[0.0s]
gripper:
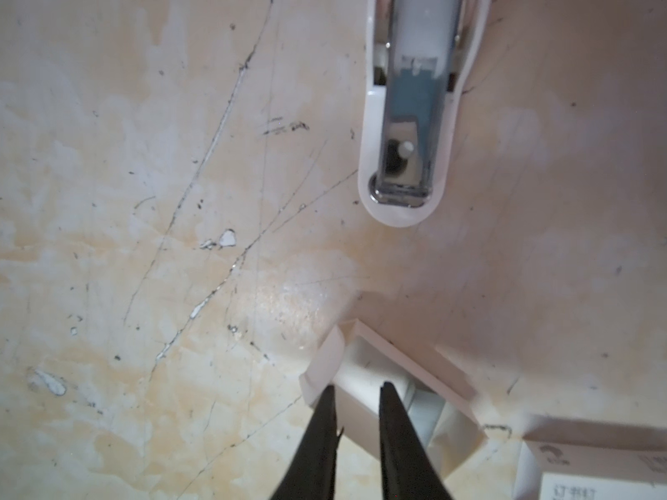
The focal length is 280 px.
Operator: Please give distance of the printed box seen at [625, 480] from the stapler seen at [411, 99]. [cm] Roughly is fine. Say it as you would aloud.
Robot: Fourteen centimetres.
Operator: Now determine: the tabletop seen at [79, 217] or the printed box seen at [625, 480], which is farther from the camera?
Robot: The tabletop.
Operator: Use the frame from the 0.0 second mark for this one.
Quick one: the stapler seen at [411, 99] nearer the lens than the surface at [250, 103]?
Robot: Yes.
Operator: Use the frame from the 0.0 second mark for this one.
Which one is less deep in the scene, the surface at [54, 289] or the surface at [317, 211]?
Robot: The surface at [317, 211].
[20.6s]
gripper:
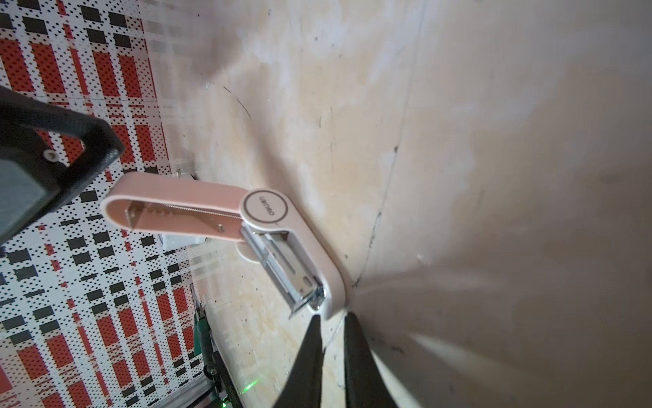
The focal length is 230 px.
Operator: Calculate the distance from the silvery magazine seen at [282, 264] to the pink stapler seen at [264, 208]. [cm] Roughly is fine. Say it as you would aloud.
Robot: Three centimetres.
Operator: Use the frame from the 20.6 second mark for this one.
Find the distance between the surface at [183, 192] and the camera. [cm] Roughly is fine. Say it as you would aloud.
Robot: Ten centimetres.
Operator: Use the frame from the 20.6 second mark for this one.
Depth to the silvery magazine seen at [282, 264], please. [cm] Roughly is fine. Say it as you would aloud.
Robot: Ten centimetres.
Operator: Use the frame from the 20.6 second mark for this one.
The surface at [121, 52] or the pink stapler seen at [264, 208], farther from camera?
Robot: The surface at [121, 52].
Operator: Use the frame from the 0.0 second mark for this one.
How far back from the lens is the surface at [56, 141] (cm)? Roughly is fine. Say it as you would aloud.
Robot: Twelve centimetres.
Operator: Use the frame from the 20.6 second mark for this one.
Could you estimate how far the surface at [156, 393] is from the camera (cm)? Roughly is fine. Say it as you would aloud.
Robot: Fifty-nine centimetres.
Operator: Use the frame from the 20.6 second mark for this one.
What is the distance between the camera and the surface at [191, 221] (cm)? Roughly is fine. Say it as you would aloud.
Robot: Eleven centimetres.
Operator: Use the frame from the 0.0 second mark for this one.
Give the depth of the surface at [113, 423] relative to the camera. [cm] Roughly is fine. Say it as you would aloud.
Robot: Fifteen centimetres.
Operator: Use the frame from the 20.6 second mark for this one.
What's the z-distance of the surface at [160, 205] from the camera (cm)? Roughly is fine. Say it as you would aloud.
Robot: Eleven centimetres.
